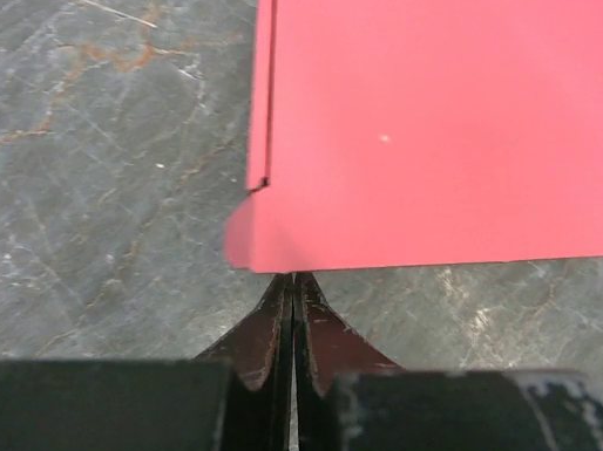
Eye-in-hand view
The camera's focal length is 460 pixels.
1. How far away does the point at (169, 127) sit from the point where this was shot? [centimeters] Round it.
The camera is 18 cm from the point at (169, 127).
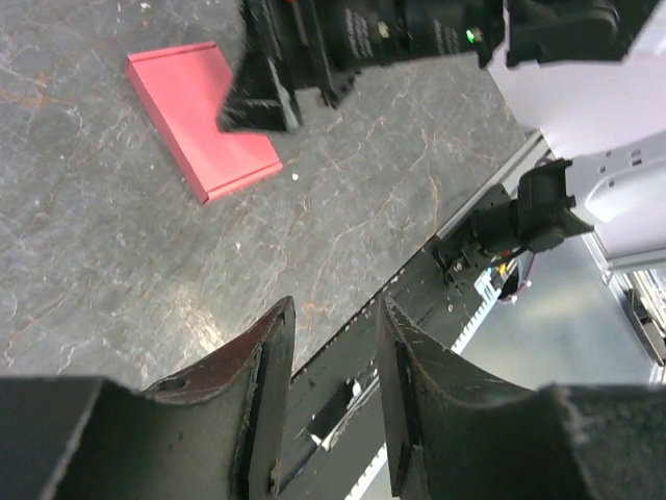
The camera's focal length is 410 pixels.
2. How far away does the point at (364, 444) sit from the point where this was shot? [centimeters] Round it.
The camera is 39 cm from the point at (364, 444).
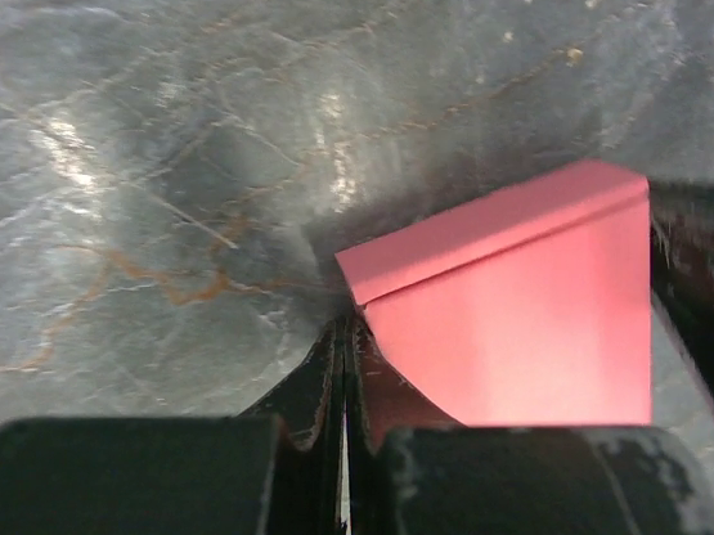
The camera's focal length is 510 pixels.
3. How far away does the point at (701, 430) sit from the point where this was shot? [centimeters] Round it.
The camera is 23 cm from the point at (701, 430).
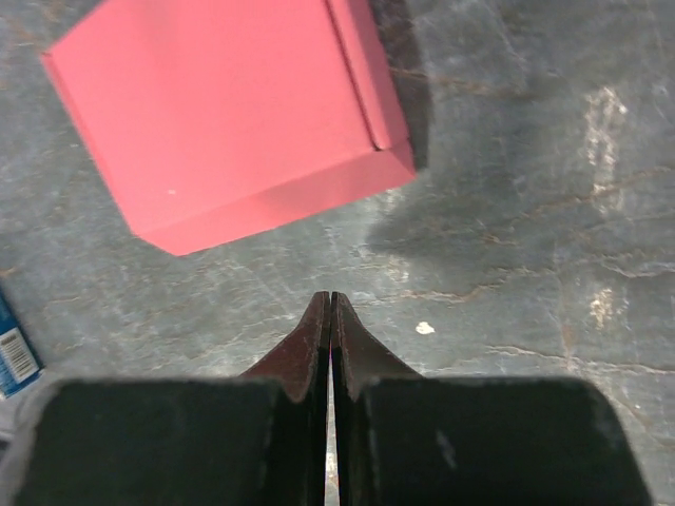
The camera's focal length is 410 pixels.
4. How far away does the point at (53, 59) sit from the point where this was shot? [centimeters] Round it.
The camera is 16 cm from the point at (53, 59).
